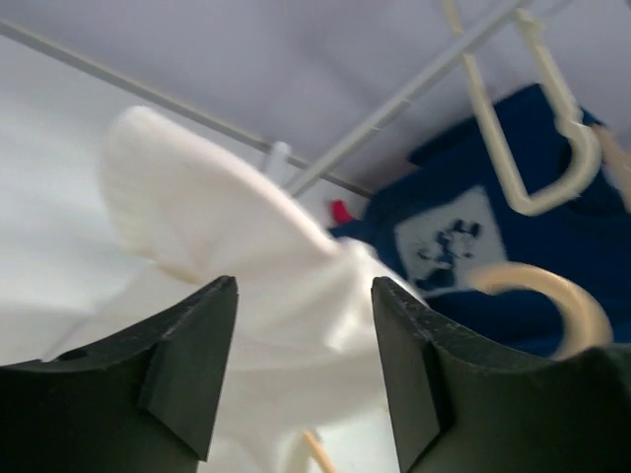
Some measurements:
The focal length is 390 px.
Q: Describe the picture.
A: A black two-fingered gripper is in front of white fabric, with pale bars and a dark blue cloth bearing a white patch to the right.
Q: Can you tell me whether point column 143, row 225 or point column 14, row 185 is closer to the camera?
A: point column 143, row 225
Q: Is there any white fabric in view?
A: Yes, there is white fabric in view.
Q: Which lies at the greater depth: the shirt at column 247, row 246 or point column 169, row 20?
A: point column 169, row 20
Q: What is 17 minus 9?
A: It is 8
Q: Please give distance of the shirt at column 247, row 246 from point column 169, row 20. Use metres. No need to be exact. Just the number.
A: 0.45
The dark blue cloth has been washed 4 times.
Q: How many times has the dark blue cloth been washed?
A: The dark blue cloth has been washed 4 times.
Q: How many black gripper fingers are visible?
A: Two fingers
